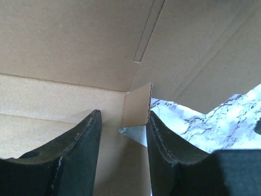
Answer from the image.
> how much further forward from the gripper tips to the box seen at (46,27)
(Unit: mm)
6 mm ahead.
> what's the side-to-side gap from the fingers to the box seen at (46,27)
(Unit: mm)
34 mm to the left.
